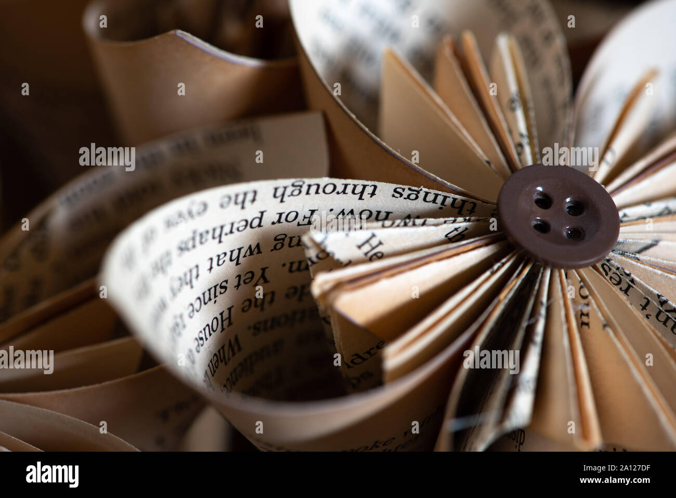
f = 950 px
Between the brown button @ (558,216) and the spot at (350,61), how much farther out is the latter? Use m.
around 0.034 m
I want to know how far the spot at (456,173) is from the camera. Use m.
around 0.127 m
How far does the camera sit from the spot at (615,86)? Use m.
around 0.146 m
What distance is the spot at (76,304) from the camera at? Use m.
around 0.135 m
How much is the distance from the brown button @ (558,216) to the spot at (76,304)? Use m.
around 0.068 m
